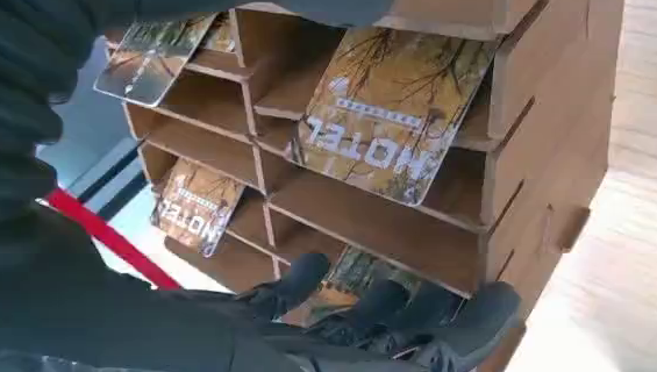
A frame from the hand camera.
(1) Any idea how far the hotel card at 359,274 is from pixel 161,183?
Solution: About 0.129 m.
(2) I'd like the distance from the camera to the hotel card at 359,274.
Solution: About 0.190 m.
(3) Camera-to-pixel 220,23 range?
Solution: About 0.201 m.
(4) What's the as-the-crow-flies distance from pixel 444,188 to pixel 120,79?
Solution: About 0.145 m.
